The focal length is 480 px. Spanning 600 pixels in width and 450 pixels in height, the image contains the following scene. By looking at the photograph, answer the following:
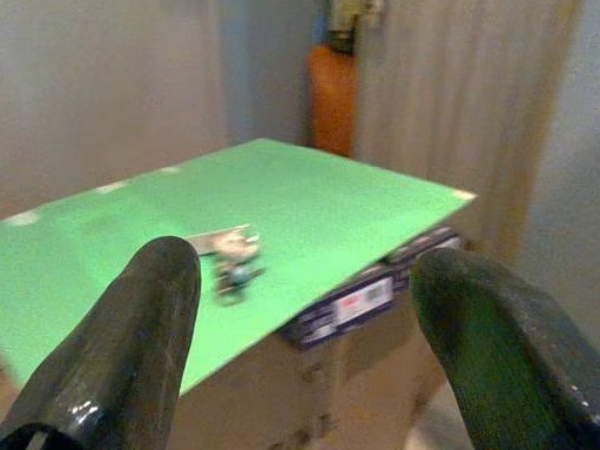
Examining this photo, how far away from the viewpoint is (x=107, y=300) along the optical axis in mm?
73

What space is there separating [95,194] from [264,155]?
30.4cm

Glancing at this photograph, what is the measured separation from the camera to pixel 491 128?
3.405ft

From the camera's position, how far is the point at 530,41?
935mm

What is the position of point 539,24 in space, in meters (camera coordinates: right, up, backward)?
(0.449, 0.377, -0.917)

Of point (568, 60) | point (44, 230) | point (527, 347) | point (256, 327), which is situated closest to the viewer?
point (527, 347)

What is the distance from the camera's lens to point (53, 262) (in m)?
0.545

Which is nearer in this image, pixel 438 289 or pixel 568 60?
pixel 438 289

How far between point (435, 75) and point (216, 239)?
74.0 centimetres

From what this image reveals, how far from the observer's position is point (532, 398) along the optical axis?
67 mm

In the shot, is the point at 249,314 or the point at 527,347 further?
the point at 249,314

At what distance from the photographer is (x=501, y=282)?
81 mm

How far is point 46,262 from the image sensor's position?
1.791ft

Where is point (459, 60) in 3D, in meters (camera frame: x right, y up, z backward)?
(0.338, 0.349, -1.033)

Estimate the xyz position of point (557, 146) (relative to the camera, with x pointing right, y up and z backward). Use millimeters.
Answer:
(448, 137, -854)

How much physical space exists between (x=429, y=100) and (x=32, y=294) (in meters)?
0.918

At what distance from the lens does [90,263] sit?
21.21 inches

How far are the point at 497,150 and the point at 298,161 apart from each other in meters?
0.467

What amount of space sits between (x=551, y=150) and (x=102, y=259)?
76.0cm

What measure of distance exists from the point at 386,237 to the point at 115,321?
1.789 ft

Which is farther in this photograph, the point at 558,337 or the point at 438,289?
the point at 438,289

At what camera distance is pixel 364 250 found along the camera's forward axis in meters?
0.565

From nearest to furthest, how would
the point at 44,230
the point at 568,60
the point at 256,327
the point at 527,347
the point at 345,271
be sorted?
the point at 527,347
the point at 256,327
the point at 345,271
the point at 44,230
the point at 568,60
